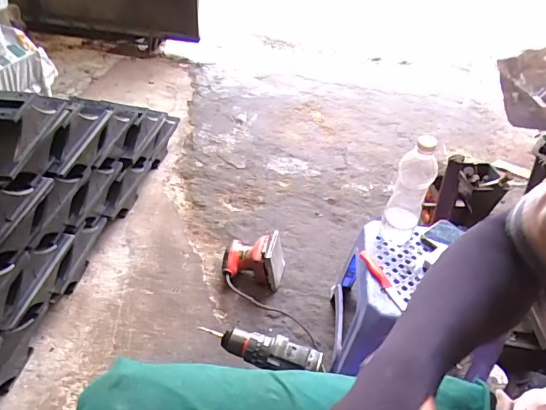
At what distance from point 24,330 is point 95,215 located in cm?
29.7

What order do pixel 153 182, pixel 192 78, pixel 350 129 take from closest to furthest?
pixel 153 182
pixel 350 129
pixel 192 78

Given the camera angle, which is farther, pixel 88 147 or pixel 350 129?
pixel 350 129

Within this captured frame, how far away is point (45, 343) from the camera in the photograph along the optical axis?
0.869 meters

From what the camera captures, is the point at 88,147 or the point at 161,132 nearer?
the point at 88,147

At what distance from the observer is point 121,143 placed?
3.478 ft

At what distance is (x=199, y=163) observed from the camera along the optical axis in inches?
54.07

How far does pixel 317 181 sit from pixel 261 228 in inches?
12.15

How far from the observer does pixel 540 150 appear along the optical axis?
1.251 meters

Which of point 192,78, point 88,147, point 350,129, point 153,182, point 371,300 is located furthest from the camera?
point 192,78

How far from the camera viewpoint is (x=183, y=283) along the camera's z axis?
1005mm

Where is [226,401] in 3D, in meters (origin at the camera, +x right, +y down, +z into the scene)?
(-0.040, 0.168, 0.366)

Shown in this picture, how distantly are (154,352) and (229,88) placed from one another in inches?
54.20

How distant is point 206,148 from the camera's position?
1.470m

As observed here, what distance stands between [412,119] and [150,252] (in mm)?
1337

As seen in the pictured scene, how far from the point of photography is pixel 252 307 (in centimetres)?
98.9

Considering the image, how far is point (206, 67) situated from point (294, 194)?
111.2cm

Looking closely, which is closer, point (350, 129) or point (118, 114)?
point (118, 114)

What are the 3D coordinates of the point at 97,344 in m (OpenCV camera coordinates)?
(-0.359, 0.285, 0.874)

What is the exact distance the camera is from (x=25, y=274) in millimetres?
760

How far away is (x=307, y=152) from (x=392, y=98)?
2.087 ft

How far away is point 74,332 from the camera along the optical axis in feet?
2.917

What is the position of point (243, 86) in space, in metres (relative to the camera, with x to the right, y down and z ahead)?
(-0.135, -0.536, 1.945)
